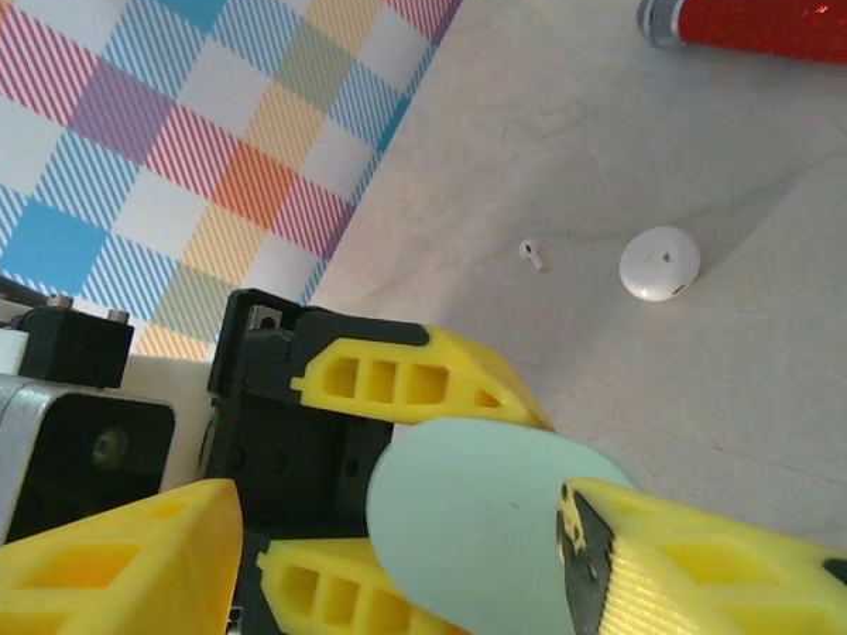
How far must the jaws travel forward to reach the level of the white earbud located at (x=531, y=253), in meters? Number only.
0.352

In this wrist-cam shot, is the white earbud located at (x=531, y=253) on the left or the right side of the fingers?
right

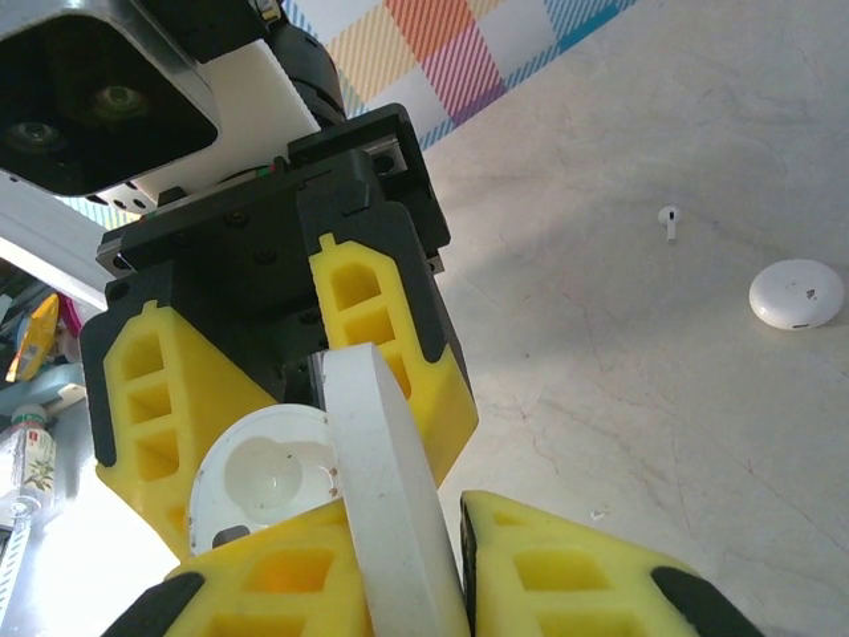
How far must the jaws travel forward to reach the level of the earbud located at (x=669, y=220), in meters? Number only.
0.341

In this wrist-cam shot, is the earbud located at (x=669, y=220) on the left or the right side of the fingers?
right

